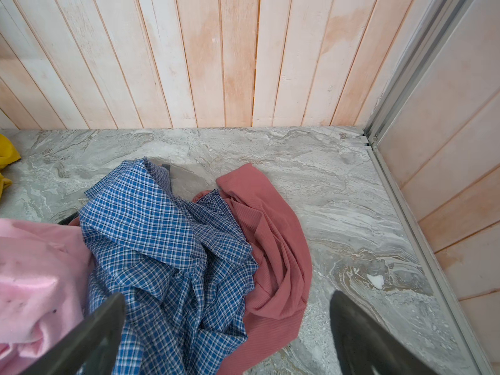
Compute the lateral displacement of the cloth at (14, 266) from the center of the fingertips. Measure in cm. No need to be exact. Left: 15 cm
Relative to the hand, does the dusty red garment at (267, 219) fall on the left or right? Right
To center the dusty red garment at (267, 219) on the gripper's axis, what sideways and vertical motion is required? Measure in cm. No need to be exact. Right: 6 cm, down: 10 cm
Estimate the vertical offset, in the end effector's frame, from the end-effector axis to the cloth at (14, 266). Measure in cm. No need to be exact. Down: 3 cm
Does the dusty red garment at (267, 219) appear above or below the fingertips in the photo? Above
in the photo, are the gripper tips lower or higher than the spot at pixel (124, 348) Higher
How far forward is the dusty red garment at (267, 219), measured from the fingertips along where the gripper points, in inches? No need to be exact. 8 in
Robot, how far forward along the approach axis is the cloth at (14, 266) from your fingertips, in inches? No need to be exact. 2 in
